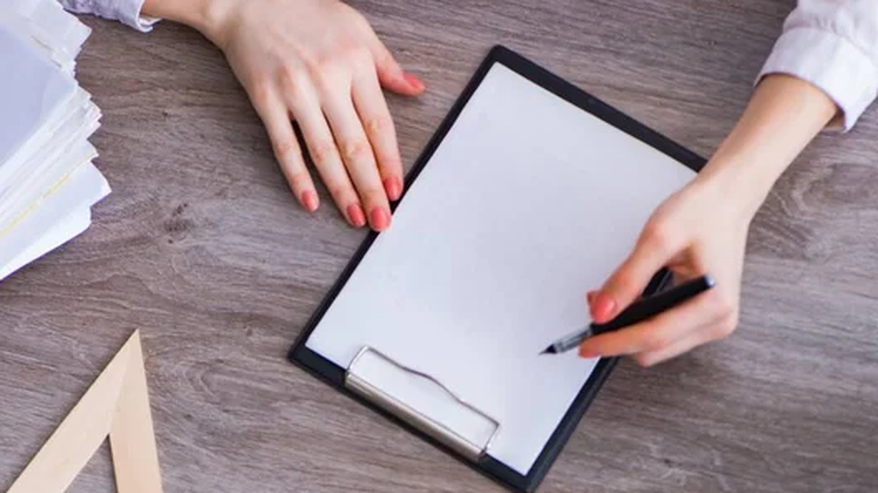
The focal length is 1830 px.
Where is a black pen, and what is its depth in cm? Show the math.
Pixel: (636, 312)
Edges: (540, 352), (712, 279)
Size in pixels = √((712 - 540)² + (352 - 279)²) = 187 px
Real size ≈ 10.9 cm
Distance = focal length · real size / size in pixels = 1830 · 10.9 / 187 = 106.7 cm
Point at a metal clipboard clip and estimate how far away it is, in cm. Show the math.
Pixel: (417, 395)
Edges: (351, 362), (492, 442)
Size in pixels = √((492 - 351)² + (442 - 362)²) = 162 px
Real size ≈ 9.8 cm
Distance = focal length · real size / size in pixels = 1830 · 9.8 / 162 = 110.7 cm
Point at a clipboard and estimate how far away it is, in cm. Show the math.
Pixel: (465, 349)
Edges: (412, 432), (585, 93)
Size in pixels = √((585 - 412)² + (432 - 93)²) = 381 px
Real size ≈ 23.4 cm
Distance = focal length · real size / size in pixels = 1830 · 23.4 / 381 = 112.4 cm
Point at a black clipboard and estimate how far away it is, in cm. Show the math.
Pixel: (598, 372)
Edges: (429, 442), (565, 80)
Size in pixels = √((565 - 429)² + (442 - 80)²) = 387 px
Real size ≈ 23.7 cm
Distance = focal length · real size / size in pixels = 1830 · 23.7 / 387 = 112.1 cm
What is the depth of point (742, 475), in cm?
110.6
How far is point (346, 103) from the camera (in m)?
1.151
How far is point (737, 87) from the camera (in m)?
1.146
